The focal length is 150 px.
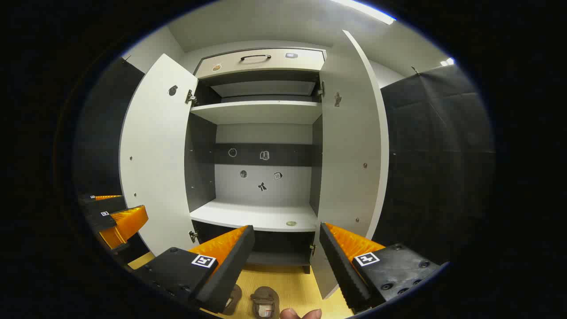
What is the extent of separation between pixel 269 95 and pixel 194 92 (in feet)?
1.247

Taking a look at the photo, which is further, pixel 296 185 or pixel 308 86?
pixel 296 185

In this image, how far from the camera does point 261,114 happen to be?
52.1 centimetres

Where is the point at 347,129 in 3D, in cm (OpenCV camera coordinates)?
(12.0, -7.3, 24.6)

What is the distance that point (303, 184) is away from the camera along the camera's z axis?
70.5 centimetres

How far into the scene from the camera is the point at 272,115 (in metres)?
0.542

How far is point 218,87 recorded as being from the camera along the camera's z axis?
0.506 m

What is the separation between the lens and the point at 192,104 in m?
0.412

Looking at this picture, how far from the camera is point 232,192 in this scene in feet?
2.301

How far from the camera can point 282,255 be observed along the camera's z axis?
0.475 meters

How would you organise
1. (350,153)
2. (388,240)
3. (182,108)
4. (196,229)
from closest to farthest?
(350,153) < (182,108) < (196,229) < (388,240)

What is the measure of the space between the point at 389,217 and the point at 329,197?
863 millimetres

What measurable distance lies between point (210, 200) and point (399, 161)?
1219mm

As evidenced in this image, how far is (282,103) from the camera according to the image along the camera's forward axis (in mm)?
415

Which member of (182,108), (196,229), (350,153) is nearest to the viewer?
(350,153)

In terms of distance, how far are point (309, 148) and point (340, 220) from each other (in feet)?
1.629

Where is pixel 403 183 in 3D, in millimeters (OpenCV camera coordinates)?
(807, 155, 702)

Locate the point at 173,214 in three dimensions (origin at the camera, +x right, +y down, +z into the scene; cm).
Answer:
(-35.6, 18.6, 32.2)

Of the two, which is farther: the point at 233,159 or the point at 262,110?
the point at 233,159

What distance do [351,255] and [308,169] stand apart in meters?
0.631

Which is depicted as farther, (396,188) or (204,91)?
(396,188)

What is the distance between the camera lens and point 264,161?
698 millimetres

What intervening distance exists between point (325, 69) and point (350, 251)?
477 millimetres
